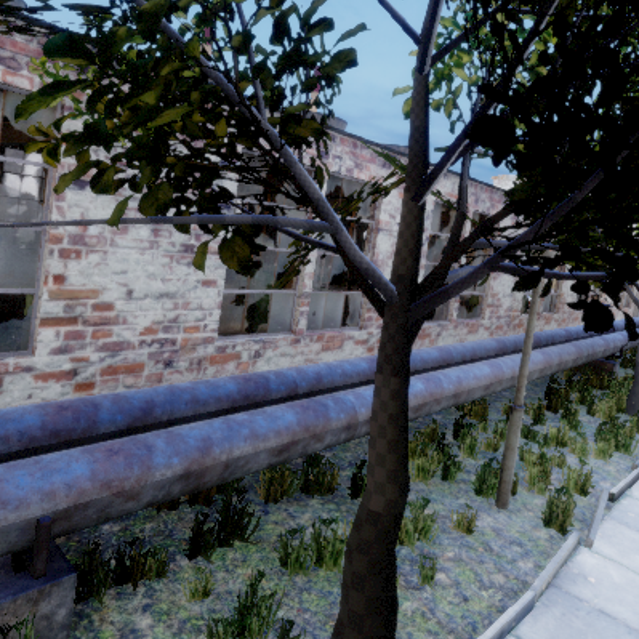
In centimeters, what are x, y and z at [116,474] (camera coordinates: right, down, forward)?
(-149, 112, 417)

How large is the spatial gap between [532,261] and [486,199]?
1061 centimetres

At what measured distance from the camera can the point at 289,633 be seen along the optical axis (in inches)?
160

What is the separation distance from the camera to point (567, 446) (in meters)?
9.00

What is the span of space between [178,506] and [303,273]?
190 inches

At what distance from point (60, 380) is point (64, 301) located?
1.02m

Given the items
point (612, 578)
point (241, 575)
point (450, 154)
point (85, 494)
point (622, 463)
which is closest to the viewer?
point (450, 154)

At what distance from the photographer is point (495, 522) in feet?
20.8

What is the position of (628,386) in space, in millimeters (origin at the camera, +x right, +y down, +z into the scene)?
(8169, 1737, 13101)

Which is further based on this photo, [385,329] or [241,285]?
[241,285]

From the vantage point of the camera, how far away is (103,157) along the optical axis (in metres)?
6.67

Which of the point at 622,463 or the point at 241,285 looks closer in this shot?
the point at 622,463

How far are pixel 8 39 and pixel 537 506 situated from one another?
847cm

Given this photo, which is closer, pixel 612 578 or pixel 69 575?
pixel 69 575

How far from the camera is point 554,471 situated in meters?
7.96

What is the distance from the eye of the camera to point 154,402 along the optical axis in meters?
5.49

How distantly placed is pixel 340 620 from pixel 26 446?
2.88 m

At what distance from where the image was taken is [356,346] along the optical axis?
11168mm

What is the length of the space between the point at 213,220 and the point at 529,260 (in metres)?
2.59

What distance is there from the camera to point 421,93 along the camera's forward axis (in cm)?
353

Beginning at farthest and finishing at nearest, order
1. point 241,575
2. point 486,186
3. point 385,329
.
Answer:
point 486,186
point 241,575
point 385,329

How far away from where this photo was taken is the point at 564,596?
5.17 metres

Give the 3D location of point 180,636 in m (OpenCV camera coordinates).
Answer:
(-1.02, 2.35, 4.33)
